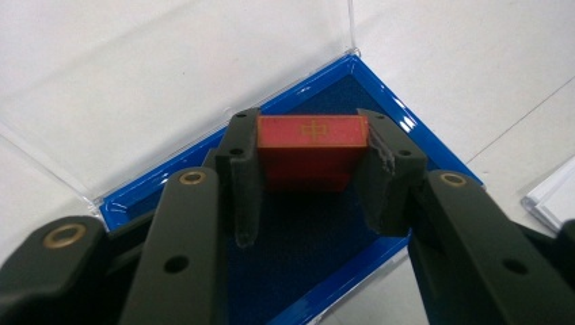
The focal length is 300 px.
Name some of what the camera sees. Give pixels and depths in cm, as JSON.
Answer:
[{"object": "red block", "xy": [308, 145], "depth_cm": 9.2}, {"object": "open case", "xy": [380, 87], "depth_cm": 13.4}]

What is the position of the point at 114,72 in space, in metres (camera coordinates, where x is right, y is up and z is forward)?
(-0.096, 0.050, 0.162)

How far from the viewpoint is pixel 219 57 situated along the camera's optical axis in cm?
16.5

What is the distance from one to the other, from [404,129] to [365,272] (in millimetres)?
63

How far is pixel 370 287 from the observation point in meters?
0.12

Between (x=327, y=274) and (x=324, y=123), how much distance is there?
54 mm

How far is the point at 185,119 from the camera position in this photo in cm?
15.0

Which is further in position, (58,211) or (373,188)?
(58,211)

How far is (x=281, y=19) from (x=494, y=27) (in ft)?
0.40

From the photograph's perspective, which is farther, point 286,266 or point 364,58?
point 364,58

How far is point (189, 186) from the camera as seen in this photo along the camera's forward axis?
7.3 centimetres

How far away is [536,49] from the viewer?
0.16 m

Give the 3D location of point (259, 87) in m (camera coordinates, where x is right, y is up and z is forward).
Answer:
(-0.015, 0.040, 0.156)

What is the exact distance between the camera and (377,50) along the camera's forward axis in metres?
0.16

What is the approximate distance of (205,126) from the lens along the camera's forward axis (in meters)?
0.15

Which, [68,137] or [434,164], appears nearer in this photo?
[434,164]

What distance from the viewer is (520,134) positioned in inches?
5.54

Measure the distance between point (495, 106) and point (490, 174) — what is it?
38 mm
